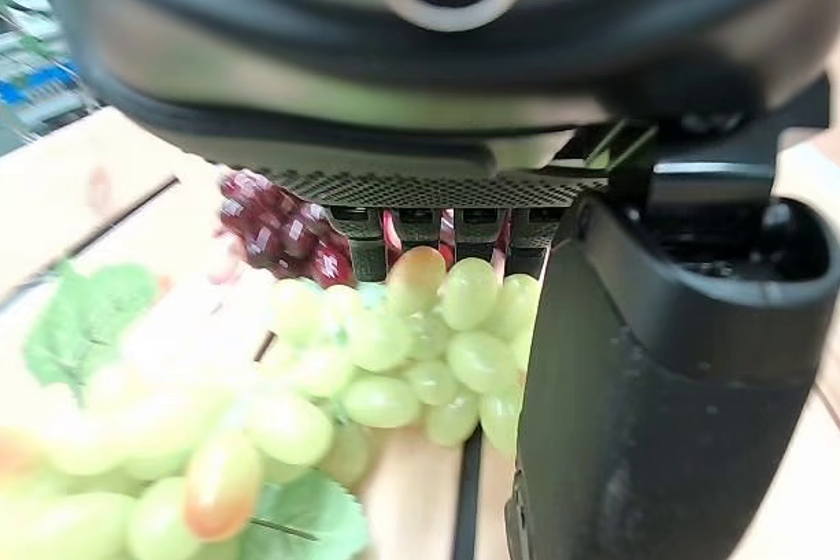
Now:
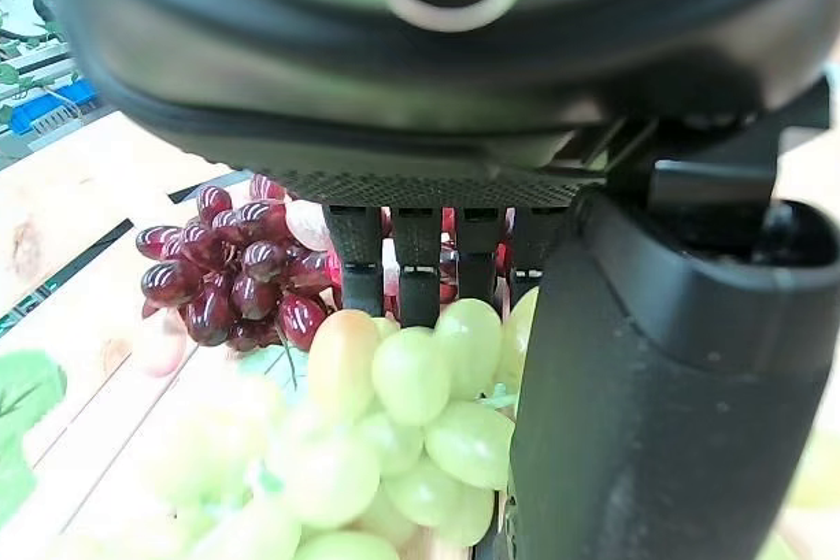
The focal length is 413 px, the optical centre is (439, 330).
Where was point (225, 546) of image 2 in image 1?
[318, 373]
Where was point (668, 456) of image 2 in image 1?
on the gripper
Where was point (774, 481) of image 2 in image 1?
on the gripper
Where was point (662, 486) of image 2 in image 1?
on the gripper
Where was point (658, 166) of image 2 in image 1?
on the gripper
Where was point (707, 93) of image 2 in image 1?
on the gripper
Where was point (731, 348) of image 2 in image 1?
on the gripper
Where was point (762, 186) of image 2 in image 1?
on the gripper
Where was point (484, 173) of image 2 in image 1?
on the gripper
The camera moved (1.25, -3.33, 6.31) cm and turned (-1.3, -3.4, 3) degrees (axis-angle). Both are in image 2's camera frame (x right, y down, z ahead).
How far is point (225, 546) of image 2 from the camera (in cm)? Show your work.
In image 1: (318, 373)
Lens distortion: small
Without the rotation = (318, 373) rotated by (1.3, 3.4, -3) degrees = (347, 368)
Disparity in y = 368 - 546 = -178 px
Pixels from centre = 368 - 330 = 38 px
Depth = (focal length × move down - pixels from centre × move ahead) / disparity = (413 × (-3.33) - 38 × 6.31) / (-178) = (-1375.29 - 239.78) / (-178) = -1615.07 / (-178) = 9.1 cm
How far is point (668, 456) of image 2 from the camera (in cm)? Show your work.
In image 1: it moves with the camera, so can't triangulate
Depth by eye ≈ 5.1 cm
